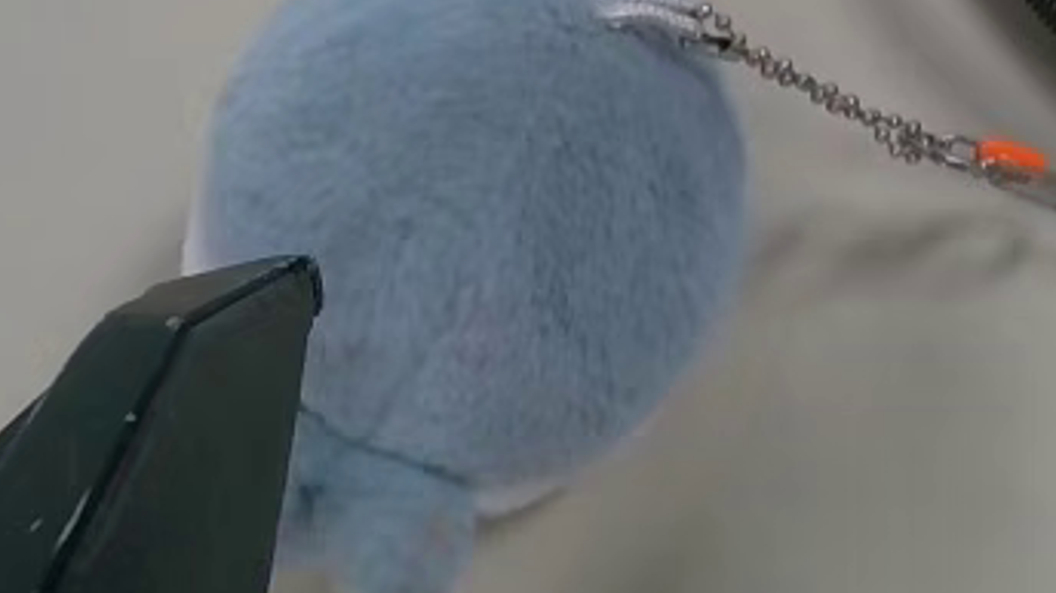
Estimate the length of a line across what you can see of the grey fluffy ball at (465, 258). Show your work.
Actual span ≈ 6.1 cm
Endpoints: (264, 32), (623, 436)
Apparent span = √((623 - 264)² + (436 - 32)²) = 540 px
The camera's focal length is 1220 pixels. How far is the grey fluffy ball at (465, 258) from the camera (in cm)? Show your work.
Depth = focal length × actual span / apparent span = 1220 × 6.1 / 540 = 13.8 cm
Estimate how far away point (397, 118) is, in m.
0.13
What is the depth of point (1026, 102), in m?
0.18
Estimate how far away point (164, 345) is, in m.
0.07
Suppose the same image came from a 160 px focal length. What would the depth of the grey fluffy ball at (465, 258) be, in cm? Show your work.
Depth = focal length × actual span / apparent span = 160 × 6.1 / 540 = 1.8 cm
